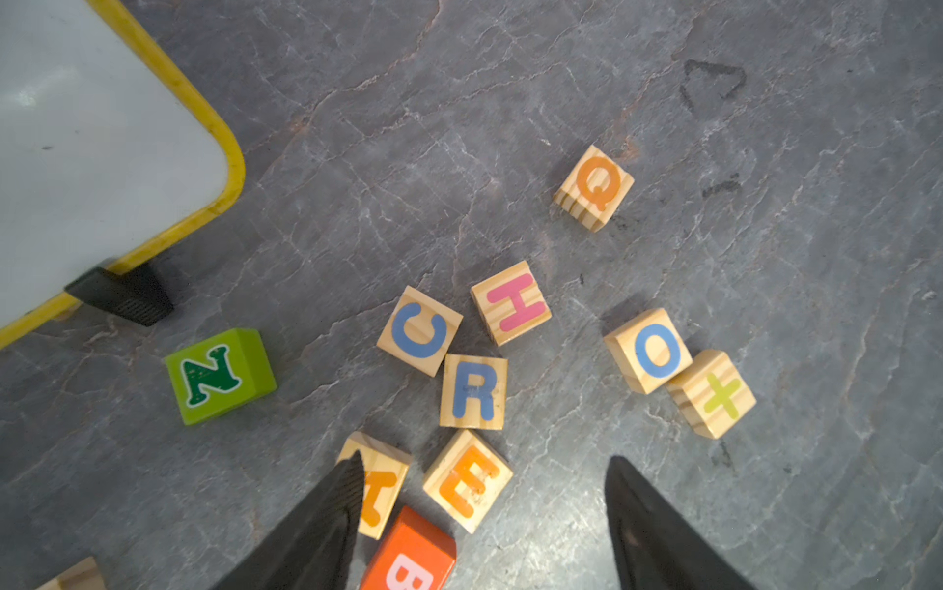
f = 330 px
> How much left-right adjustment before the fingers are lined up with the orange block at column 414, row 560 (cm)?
Left 2.5cm
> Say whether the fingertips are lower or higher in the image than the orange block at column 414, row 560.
Higher
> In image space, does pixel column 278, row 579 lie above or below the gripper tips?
Below
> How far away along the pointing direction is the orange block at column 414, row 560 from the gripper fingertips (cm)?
1.4cm
